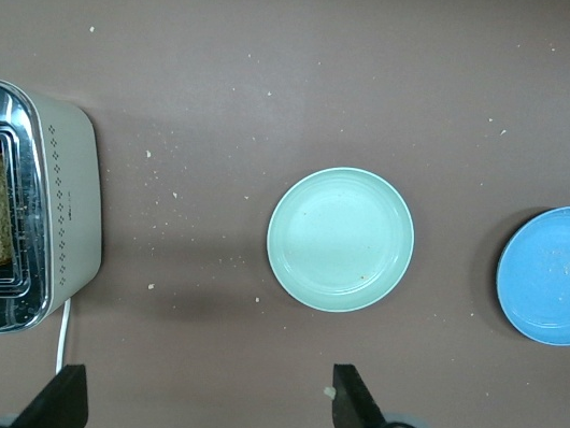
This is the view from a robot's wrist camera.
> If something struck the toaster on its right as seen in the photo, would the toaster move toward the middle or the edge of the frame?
the edge
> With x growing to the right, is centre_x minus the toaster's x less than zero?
no
